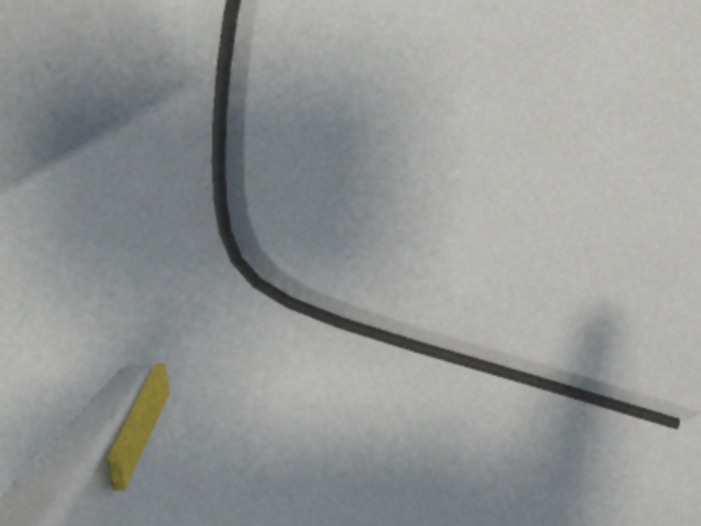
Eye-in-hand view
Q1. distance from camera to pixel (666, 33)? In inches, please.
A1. Approximately 8.2 inches

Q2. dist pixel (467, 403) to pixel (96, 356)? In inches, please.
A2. Approximately 3.7 inches

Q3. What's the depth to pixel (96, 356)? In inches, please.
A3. Approximately 10.5 inches

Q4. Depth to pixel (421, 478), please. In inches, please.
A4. Approximately 10.9 inches

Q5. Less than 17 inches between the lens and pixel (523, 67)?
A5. Yes

